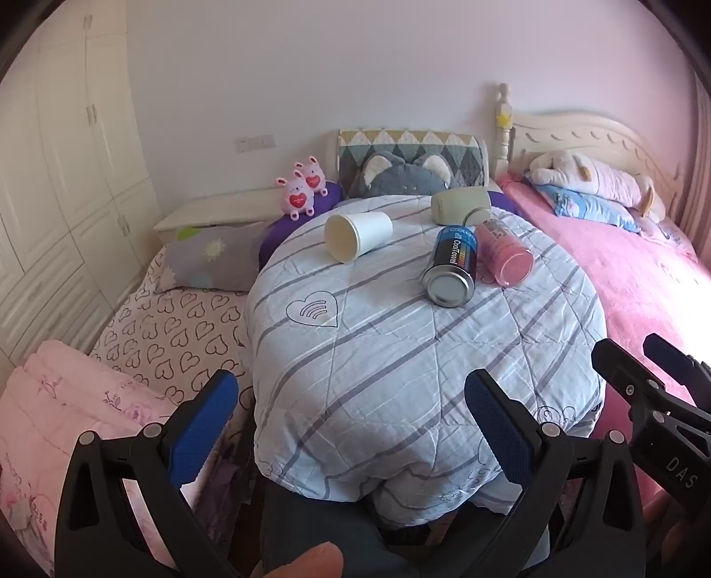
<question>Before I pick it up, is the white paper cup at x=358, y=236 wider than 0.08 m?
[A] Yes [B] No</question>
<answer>B</answer>
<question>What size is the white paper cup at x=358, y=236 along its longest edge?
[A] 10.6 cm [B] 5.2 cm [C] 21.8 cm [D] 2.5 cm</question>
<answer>A</answer>
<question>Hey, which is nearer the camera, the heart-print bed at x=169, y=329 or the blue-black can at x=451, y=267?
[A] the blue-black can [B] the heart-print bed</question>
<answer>A</answer>
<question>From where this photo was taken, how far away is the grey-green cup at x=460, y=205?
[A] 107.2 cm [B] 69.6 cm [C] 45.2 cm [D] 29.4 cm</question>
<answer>C</answer>
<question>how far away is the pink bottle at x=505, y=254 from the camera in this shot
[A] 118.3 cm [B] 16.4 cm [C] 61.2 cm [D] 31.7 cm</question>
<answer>D</answer>
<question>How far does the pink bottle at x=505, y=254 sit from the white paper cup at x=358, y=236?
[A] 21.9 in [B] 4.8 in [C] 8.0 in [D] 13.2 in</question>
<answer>C</answer>
